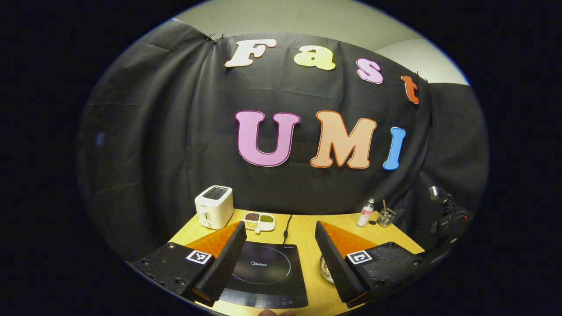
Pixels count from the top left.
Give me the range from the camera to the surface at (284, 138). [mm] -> 612 mm
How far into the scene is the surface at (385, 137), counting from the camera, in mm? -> 607 mm
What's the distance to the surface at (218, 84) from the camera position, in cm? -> 55.2 cm
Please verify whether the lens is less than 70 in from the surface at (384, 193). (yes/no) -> yes
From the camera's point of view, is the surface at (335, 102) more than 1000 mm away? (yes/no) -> no
